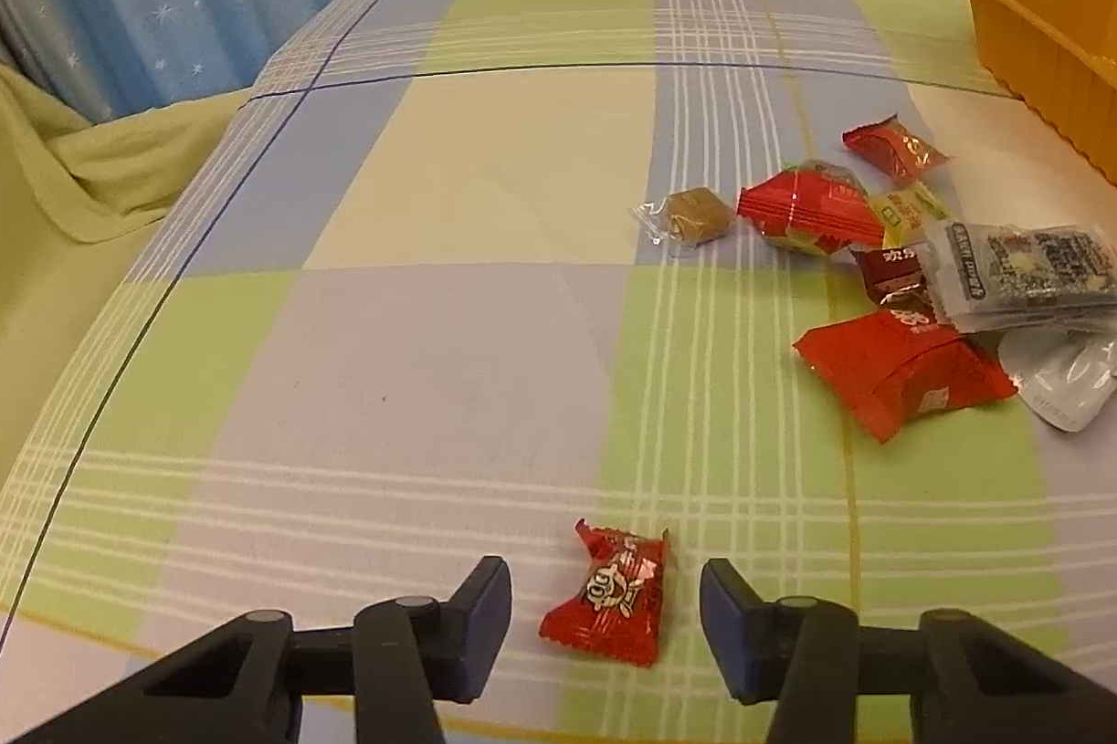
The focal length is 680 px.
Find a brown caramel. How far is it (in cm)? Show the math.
Pixel: (696, 217)
Edge pixels: (677, 192), (696, 246)
Apparent size = sqrt((696 - 677)^2 + (246 - 192)^2) = 57 px
Physical size ≈ 2.3 cm
Distance from the camera = focal length * physical size / apparent size = 680 * 2.3 / 57 = 27.4 cm
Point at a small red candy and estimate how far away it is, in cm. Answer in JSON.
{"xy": [608, 594], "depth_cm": 17.1}
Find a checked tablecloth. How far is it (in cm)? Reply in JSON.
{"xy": [403, 375], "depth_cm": 23.9}
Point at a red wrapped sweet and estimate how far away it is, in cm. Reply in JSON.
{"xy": [800, 206], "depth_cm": 22.1}
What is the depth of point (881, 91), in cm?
33.5
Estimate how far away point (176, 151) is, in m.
0.81
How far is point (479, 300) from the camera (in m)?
0.26
